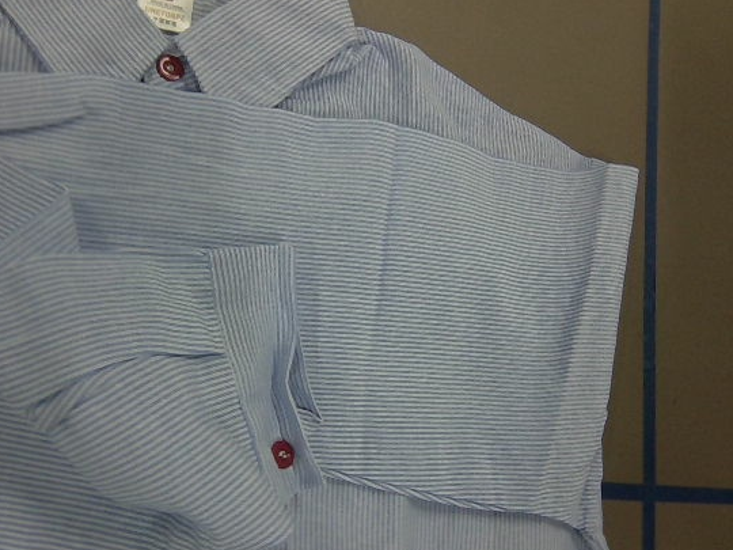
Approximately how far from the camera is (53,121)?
27.5 cm

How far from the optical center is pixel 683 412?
0.407m

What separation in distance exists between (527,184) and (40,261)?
10.45 inches

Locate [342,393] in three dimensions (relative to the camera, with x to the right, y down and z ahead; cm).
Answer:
(-1.2, 5.8, 30.8)

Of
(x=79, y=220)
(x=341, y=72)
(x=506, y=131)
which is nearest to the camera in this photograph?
(x=79, y=220)

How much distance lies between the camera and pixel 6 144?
0.880 feet

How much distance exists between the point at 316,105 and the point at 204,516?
20.9 centimetres

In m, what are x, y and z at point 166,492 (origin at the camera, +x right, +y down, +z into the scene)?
(-0.074, 0.081, 0.230)

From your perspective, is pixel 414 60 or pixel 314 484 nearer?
pixel 314 484

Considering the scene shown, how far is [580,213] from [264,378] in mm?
214

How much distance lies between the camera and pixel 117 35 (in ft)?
0.955

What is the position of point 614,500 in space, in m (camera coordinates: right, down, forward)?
(0.146, 0.133, 0.374)

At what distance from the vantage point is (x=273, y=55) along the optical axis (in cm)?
31.6

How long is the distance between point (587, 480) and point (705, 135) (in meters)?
0.263

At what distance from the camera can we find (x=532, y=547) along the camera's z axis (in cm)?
33.8

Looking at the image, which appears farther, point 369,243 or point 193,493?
point 369,243

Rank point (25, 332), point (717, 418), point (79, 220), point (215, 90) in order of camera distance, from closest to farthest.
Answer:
point (25, 332)
point (79, 220)
point (215, 90)
point (717, 418)

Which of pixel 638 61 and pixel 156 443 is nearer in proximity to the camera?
pixel 156 443

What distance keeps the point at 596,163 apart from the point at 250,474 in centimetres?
29.3

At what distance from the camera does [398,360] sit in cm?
32.4

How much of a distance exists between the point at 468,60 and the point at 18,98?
0.244m

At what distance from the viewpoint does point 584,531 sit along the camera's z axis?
1.152 feet

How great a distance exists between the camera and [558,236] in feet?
1.241
